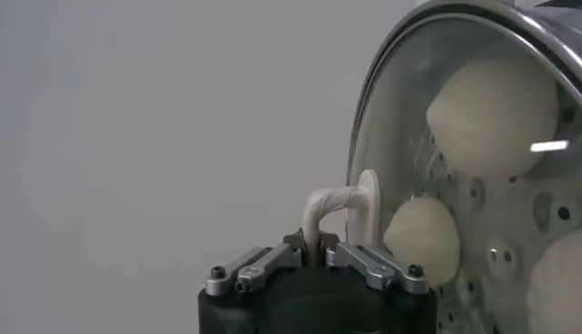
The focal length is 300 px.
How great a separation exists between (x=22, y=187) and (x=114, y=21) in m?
0.302

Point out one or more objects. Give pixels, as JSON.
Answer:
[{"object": "cover", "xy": [391, 137]}]

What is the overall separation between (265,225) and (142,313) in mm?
237

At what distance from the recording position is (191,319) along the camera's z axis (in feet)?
1.561

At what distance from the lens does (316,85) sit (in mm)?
507

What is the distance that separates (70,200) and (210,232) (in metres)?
0.226

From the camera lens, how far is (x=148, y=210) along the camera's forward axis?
478 mm

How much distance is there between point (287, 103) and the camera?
0.502 metres

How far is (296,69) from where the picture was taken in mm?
505

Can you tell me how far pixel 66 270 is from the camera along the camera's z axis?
0.463 meters

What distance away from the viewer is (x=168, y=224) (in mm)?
479

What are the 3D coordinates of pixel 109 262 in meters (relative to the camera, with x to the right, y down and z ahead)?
(-0.288, 0.149, 0.467)

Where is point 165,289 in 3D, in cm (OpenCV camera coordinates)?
(-20.3, 19.4, 47.3)

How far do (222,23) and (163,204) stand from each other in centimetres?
31.5

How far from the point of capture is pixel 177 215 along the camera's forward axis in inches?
18.95
